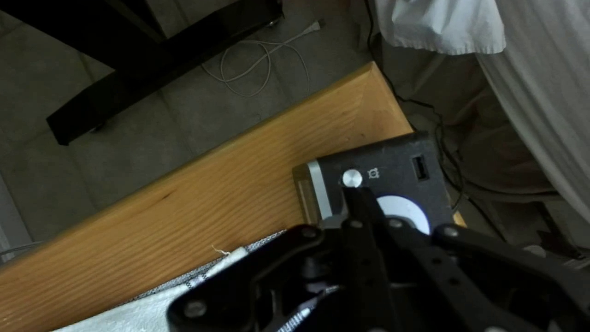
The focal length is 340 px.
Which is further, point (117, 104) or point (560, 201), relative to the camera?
point (117, 104)

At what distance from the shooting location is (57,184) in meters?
0.97

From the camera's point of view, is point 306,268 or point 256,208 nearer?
point 306,268

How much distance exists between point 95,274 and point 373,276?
0.25 metres

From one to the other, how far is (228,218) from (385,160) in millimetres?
130

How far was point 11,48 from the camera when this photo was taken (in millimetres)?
970

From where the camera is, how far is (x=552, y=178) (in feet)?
1.71

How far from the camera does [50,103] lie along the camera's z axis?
0.97 m

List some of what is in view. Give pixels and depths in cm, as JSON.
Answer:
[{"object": "small silver button", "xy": [352, 178], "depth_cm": 17.9}, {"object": "large pale round disc", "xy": [407, 211], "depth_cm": 17.7}]

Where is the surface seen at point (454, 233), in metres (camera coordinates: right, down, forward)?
(0.055, 0.023, 0.119)

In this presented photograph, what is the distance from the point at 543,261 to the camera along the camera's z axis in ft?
0.34

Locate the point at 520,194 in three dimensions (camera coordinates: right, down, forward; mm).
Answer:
(409, 48, 622)

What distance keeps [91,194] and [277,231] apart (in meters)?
0.91

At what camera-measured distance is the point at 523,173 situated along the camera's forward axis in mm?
602

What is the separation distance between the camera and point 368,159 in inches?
7.08

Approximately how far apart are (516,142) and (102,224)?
622mm

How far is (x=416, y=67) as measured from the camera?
0.71 metres

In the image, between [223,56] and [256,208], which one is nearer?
[256,208]
